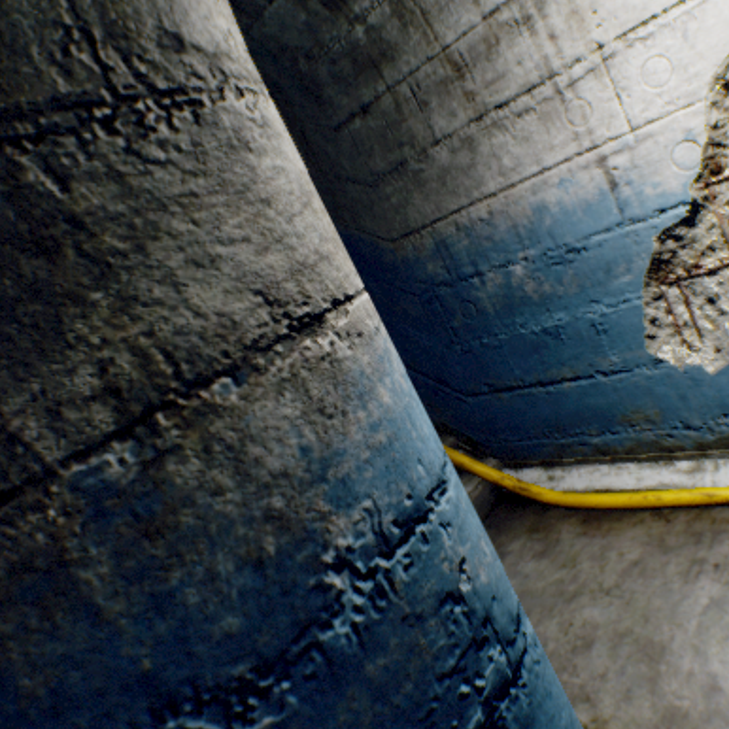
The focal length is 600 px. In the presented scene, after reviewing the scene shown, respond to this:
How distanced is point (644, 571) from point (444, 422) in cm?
151

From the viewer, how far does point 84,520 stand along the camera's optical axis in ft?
2.14

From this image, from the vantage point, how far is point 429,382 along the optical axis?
363 centimetres

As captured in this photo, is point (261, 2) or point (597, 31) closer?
point (597, 31)

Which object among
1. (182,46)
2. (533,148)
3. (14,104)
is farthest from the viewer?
(533,148)

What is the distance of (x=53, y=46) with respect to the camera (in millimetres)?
695

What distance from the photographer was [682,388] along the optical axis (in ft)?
8.43

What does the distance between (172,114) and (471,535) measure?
78 centimetres

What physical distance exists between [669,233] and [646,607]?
4.71 feet

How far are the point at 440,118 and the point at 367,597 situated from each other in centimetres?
241

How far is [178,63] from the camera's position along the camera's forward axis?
0.79 m

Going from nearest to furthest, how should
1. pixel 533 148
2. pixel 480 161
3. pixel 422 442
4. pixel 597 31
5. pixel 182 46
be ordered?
pixel 182 46
pixel 422 442
pixel 597 31
pixel 533 148
pixel 480 161

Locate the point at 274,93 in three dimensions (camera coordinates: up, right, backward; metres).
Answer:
(1.51, -0.49, -3.29)

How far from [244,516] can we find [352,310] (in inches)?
13.4

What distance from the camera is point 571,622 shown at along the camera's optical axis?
7.82 ft

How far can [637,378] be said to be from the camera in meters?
2.69

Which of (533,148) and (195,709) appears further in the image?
(533,148)

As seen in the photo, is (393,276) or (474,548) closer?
(474,548)

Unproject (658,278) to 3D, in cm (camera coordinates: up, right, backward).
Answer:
(36, 123, -241)

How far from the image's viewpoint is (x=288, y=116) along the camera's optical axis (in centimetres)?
334

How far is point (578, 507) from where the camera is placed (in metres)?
3.00

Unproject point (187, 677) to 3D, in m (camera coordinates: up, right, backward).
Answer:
(-0.33, -0.19, -0.69)

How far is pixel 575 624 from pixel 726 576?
58cm
